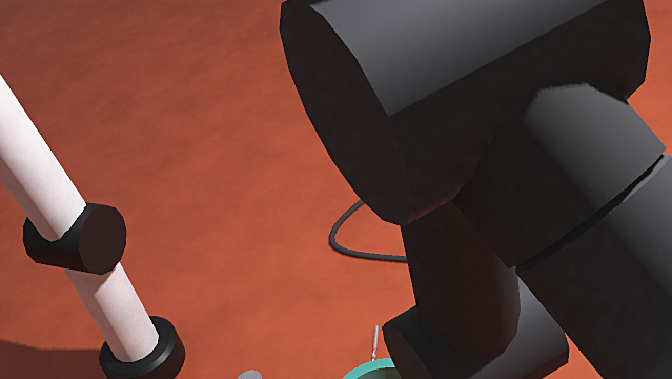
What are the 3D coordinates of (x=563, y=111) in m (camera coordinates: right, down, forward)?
(0.072, -0.025, 0.310)

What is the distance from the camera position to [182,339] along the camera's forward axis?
3.174ft

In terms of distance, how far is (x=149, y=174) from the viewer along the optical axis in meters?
1.212

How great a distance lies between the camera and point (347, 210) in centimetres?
105.3

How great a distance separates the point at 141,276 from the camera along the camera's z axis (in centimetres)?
106.1

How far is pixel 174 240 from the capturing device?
1096 mm

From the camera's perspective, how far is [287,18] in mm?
337

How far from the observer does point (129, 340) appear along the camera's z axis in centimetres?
89.3

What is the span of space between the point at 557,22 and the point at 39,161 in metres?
0.550

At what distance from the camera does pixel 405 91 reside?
29.5cm

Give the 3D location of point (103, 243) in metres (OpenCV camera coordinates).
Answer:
(-0.201, 0.047, 0.824)

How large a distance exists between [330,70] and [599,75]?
0.290 feet

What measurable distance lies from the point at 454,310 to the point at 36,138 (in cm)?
37.2

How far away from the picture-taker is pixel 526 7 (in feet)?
1.004

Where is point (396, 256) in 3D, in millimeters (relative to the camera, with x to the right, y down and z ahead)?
(62, 68, 976)
